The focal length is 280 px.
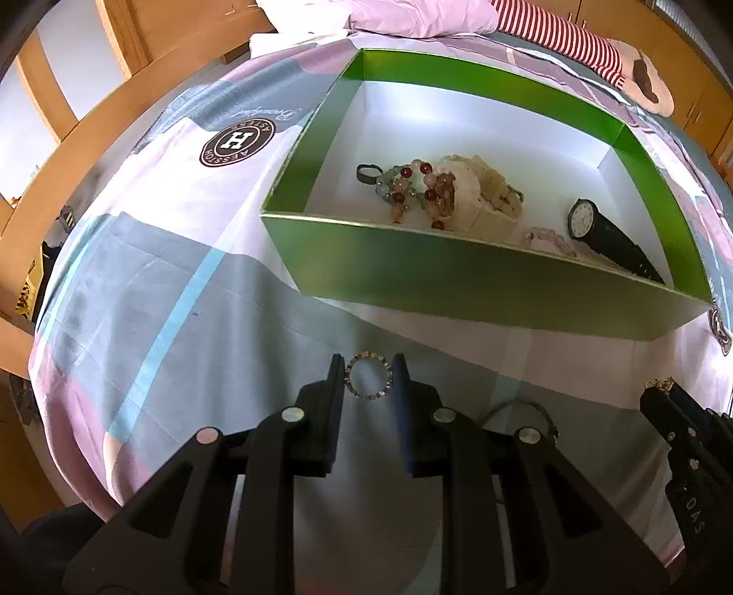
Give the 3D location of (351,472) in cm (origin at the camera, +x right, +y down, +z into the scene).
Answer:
(-0.7, 8.9, 11.8)

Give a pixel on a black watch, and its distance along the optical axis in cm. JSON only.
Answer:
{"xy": [604, 238], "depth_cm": 14.4}

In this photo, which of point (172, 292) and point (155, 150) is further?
point (155, 150)

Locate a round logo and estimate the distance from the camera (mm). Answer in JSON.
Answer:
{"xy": [237, 142], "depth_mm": 229}

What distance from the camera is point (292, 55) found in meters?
0.28

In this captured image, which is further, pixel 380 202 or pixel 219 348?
pixel 380 202

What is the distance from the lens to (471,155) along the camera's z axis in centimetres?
21.0

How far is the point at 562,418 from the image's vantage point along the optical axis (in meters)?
0.12

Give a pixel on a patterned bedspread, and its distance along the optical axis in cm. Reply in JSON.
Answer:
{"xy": [137, 284], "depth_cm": 16.5}

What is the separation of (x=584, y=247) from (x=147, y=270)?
33.9 cm

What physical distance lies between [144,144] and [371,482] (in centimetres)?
44.7

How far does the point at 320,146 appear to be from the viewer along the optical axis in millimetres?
142

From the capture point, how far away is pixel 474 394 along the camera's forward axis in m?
0.13

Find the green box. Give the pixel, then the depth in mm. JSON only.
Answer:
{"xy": [458, 279], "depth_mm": 111}

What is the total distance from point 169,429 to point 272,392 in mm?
76

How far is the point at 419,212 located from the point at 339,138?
0.247ft

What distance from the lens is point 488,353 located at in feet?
0.47

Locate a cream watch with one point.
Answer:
(485, 201)

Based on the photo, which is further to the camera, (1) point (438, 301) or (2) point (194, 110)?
(2) point (194, 110)

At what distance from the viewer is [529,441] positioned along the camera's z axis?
6.1 centimetres

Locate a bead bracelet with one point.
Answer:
(412, 187)

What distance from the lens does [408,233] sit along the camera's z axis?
0.09m

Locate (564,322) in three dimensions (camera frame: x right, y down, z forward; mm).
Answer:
(112, 18, 130)
